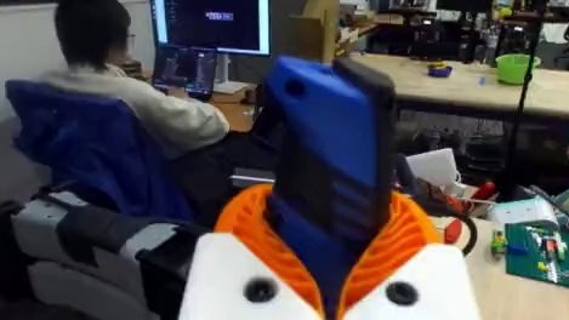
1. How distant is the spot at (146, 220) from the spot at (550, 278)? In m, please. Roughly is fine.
0.6 m
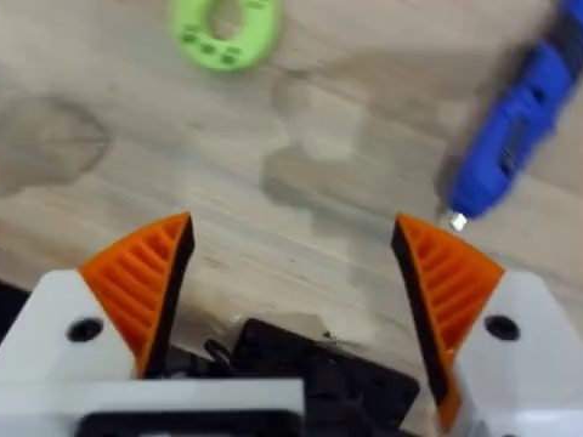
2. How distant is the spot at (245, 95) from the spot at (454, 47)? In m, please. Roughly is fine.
0.2 m
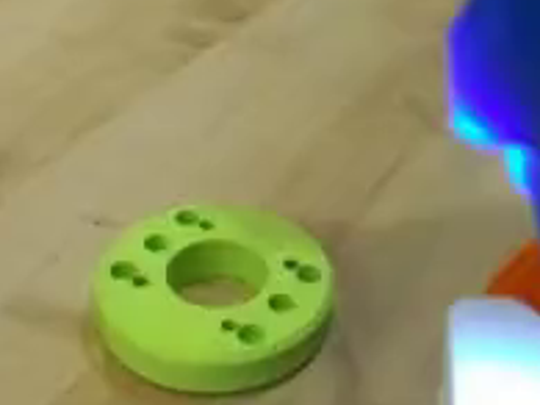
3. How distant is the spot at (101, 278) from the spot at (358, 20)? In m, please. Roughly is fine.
0.3 m
